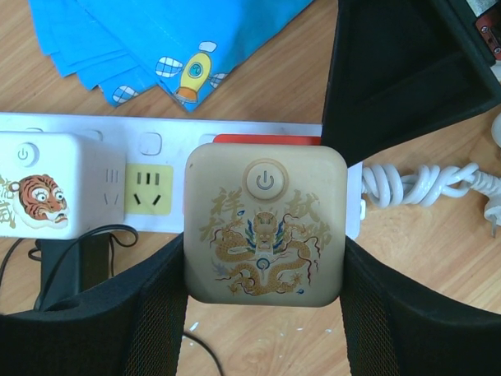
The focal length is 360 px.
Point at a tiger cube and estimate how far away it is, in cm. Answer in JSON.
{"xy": [52, 174], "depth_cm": 18.3}
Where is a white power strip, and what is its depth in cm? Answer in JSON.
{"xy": [158, 141], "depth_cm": 24.2}
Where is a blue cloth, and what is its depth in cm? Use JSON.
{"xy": [136, 40], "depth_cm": 26.2}
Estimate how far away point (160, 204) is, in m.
0.241
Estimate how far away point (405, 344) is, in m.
0.077
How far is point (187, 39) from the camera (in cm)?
26.0
